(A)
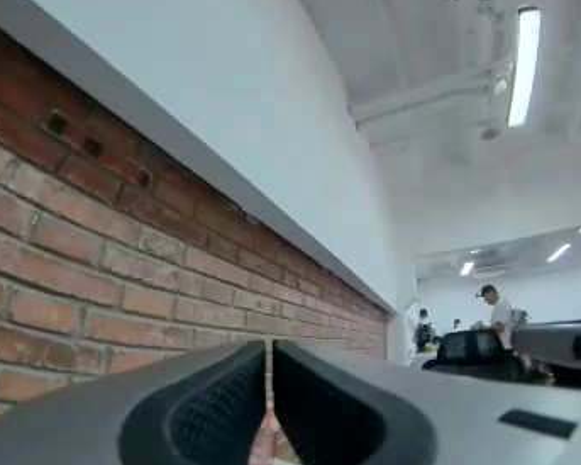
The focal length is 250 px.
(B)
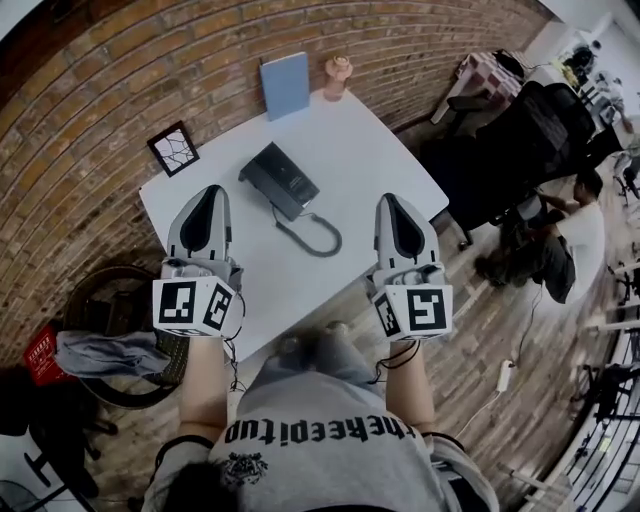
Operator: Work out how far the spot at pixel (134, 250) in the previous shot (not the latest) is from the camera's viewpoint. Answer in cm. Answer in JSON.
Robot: {"result_cm": 42}
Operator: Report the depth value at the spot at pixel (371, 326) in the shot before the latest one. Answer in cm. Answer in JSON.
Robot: {"result_cm": 206}
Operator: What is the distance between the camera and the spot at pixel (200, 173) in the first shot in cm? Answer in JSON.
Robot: {"result_cm": 53}
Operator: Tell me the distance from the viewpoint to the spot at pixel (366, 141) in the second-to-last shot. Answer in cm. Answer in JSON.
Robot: {"result_cm": 249}
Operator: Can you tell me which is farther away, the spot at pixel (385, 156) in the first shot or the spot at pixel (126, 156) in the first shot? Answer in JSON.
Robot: {"result": "spot at pixel (385, 156) in the first shot"}
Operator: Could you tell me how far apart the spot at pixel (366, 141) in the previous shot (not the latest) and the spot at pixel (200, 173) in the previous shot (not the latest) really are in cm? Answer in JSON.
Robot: {"result_cm": 233}
